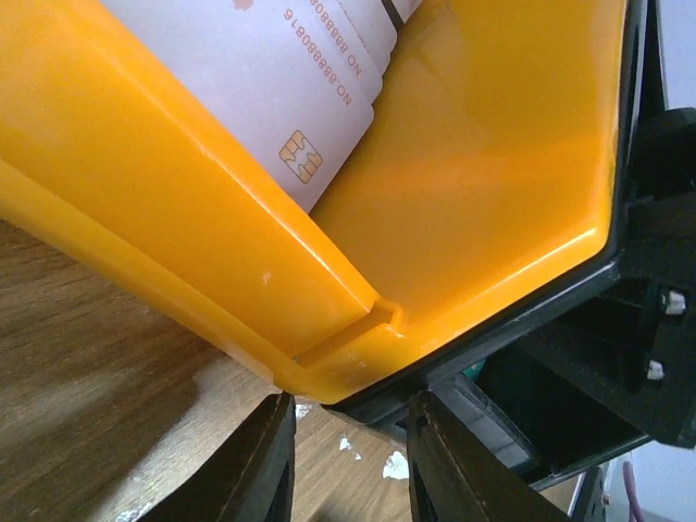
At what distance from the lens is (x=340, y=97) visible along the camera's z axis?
11.1 cm

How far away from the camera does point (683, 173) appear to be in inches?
4.84

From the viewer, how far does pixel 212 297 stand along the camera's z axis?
64mm

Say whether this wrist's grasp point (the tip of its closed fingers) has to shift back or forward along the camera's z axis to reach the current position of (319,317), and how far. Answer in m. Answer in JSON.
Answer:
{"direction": "back", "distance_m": 0.022}

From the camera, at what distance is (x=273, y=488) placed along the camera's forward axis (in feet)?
0.26

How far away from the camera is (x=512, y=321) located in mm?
81

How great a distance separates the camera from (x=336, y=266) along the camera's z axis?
0.228 ft

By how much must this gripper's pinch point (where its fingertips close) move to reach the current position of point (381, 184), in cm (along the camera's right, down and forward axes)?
(0.7, -5.3, 0.6)

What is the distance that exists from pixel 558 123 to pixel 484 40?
0.04 metres

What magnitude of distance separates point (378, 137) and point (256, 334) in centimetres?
6.5

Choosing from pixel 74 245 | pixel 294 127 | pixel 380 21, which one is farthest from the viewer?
pixel 380 21

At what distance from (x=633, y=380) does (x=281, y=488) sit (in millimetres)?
93

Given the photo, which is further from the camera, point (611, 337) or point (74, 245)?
point (611, 337)

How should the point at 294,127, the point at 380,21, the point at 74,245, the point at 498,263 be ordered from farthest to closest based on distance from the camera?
1. the point at 380,21
2. the point at 294,127
3. the point at 498,263
4. the point at 74,245

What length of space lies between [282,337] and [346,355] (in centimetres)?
1.2

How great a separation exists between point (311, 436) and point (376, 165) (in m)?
0.08

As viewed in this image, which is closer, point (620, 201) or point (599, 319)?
point (620, 201)

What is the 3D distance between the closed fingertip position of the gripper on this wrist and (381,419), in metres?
0.007

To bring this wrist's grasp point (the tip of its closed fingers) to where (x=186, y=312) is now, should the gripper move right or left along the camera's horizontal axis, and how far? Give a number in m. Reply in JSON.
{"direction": "left", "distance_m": 0.025}

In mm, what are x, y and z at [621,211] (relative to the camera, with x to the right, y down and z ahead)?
(51, -10, 79)

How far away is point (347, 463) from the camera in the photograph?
0.466ft

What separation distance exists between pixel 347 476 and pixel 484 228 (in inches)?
4.03

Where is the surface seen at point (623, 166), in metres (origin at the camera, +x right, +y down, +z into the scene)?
(0.053, -0.019, 0.081)

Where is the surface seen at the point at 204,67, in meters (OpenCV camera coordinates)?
(-0.029, -0.040, 0.086)

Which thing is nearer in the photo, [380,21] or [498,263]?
[498,263]

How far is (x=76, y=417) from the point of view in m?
0.08

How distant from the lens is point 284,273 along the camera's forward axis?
0.07 metres
